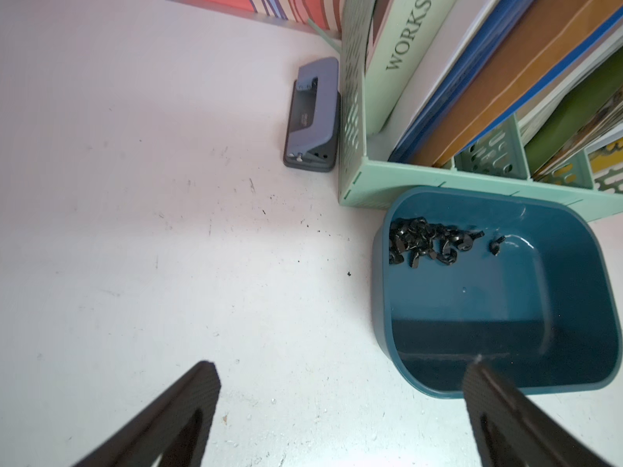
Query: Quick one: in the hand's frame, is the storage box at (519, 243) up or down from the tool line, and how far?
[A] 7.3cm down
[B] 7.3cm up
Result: A
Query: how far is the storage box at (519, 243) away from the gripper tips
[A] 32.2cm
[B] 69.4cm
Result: A
